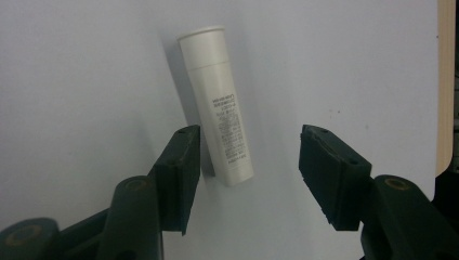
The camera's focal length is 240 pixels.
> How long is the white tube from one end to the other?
Approximately 3.4in.
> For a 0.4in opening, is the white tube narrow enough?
No.
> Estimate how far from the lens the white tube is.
Approximately 4.6in.
